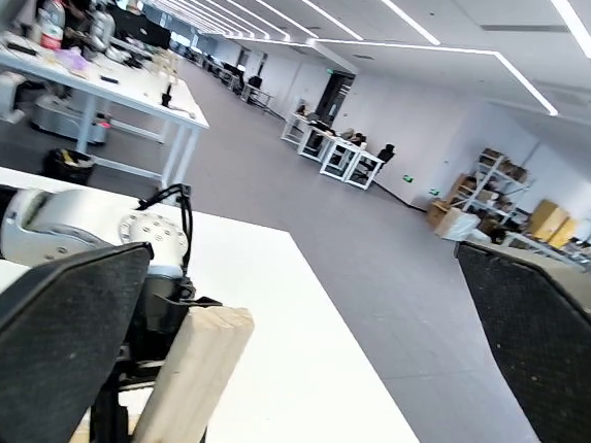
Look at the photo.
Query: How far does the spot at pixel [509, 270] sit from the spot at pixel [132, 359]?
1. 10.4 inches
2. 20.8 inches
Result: 1
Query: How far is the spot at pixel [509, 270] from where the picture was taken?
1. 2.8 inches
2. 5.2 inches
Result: 1
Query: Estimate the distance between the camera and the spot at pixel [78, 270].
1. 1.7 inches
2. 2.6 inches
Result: 2
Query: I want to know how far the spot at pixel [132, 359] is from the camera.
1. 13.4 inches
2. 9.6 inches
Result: 2
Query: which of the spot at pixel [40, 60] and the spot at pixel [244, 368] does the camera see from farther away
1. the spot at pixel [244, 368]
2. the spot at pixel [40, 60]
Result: 2
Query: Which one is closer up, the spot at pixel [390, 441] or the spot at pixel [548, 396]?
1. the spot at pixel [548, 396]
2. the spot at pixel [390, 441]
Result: 1
